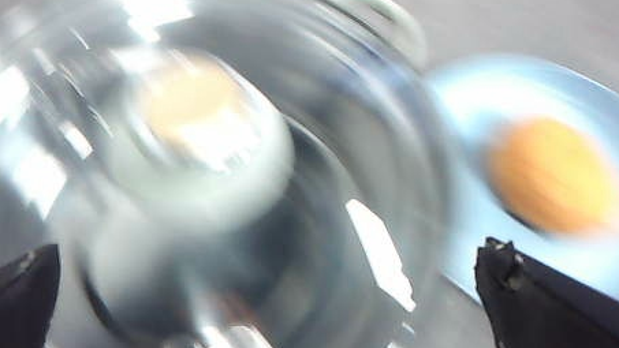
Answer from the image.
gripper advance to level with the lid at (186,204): 10.4 cm
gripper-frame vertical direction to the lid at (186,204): Down
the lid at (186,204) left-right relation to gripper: Left
